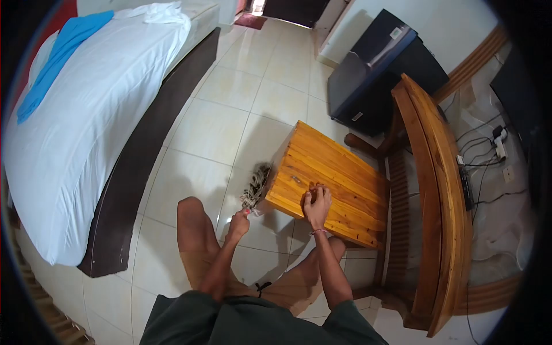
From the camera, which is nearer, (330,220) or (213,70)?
(330,220)

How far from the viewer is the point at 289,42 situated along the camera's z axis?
5.820ft

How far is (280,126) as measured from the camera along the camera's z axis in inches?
45.44

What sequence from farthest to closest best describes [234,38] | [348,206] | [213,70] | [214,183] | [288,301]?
[234,38], [213,70], [214,183], [348,206], [288,301]

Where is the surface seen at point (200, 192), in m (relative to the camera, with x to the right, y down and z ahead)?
(-0.373, 0.106, 0.848)

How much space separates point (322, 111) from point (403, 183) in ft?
2.857

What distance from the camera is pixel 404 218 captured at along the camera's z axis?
38.08 inches

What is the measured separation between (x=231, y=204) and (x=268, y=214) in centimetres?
20.9

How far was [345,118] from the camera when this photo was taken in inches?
50.18

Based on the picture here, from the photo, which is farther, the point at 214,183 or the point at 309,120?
the point at 309,120

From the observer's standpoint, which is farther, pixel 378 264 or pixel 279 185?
pixel 378 264

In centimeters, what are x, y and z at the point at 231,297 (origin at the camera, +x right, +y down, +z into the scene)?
(-11.9, 36.2, 40.4)

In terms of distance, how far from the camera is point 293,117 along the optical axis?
1213 mm

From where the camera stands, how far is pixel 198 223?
0.543m

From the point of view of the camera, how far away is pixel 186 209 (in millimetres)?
545

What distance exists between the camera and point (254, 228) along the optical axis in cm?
90.3

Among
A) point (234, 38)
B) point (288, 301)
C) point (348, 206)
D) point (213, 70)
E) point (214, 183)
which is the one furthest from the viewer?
point (234, 38)

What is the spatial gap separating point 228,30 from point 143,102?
59.07 inches

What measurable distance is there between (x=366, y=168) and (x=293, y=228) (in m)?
0.499

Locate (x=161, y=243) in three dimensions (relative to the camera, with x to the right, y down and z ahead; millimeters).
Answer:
(-531, 341, 665)

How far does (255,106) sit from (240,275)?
105.7cm

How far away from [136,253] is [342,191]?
1039 mm

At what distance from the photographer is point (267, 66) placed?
1.396 metres
